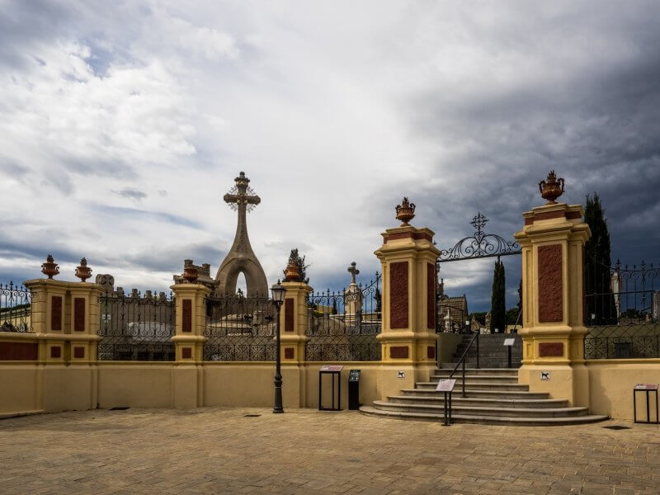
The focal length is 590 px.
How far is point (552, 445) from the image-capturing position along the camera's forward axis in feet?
30.5

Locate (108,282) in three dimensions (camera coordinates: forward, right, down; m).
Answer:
(26.36, -9.97, 1.58)

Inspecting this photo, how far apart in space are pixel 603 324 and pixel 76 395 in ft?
49.0

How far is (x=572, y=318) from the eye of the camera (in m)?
12.9

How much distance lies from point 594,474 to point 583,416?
16.7ft

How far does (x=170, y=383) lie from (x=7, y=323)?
4.59 metres

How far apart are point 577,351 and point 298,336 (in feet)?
23.0

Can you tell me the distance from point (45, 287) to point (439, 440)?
11468 millimetres

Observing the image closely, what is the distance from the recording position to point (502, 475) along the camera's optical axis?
24.1 feet

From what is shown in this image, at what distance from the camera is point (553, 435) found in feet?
33.7

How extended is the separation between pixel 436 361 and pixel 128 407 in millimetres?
8512

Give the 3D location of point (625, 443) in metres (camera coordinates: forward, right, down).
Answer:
(9.44, 4.77, 3.16)

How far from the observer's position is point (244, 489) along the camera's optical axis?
687 centimetres

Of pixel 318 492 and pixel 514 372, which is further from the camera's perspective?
pixel 514 372

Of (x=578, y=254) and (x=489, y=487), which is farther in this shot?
(x=578, y=254)

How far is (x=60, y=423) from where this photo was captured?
1323 centimetres

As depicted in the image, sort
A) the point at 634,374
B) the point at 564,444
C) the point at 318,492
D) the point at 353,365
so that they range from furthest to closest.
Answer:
the point at 353,365
the point at 634,374
the point at 564,444
the point at 318,492

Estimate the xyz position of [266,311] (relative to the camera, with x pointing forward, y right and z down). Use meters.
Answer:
(23.62, -2.58, 2.58)

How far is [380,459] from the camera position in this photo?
8375 mm

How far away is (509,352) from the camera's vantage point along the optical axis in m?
14.8

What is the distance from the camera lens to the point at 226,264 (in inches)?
1341

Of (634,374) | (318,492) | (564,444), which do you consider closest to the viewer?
(318,492)
